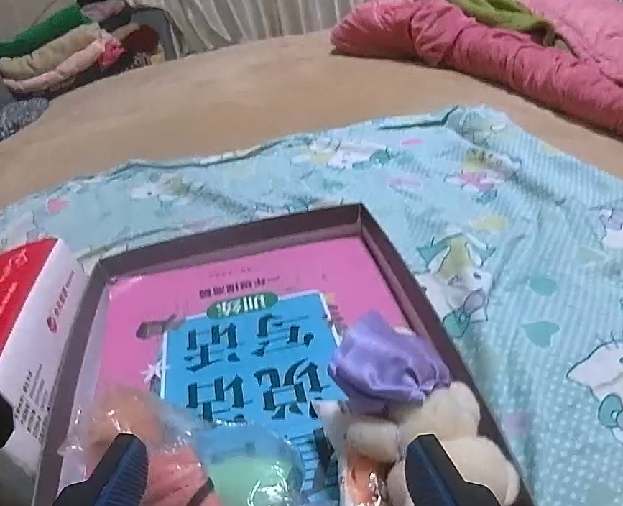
which one is more distant the surface at (12, 110) or the surface at (604, 204)
Reply in plain English.
The surface at (12, 110) is more distant.
The surface at (192, 490) vs the surface at (322, 387), which is nearer the lens? Reply in plain English.
That would be the surface at (192, 490).
Find the distance between the surface at (602, 379) and the camera. Reply in plain English.
About 21.7 centimetres from the camera.
depth from camera for the surface at (447, 312)
Reply in plain English.
28.7 centimetres or so.
Estimate the camera's range to the surface at (141, 202). Reply in plain English.
It's 51.0 centimetres away.
How far is the surface at (604, 204) located from the surface at (322, 387)? Reply in plain English.
33.0 centimetres
Please give distance of the surface at (12, 110) from the surface at (602, 379). Reply in plain English.
Looks like 180.0 centimetres.
What's the spatial distance between the surface at (141, 202) and the surface at (192, 490)? Reply in plain English.
It comes to 43.5 centimetres.
